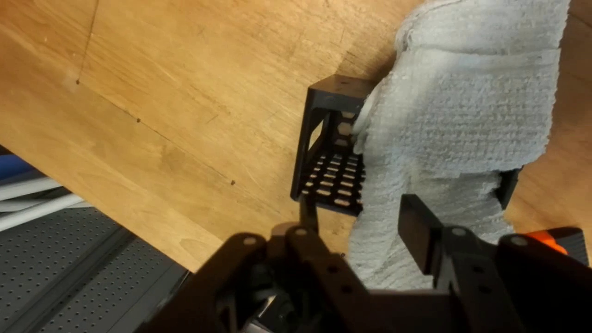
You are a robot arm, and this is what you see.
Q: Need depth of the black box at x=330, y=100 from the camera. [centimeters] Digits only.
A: 20.7
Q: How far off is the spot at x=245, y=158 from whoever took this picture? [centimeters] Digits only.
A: 38.7
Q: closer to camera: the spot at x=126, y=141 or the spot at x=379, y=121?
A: spot at x=379, y=121
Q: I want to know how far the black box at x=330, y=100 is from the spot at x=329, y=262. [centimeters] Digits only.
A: 12.9
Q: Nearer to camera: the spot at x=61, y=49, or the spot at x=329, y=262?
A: spot at x=329, y=262
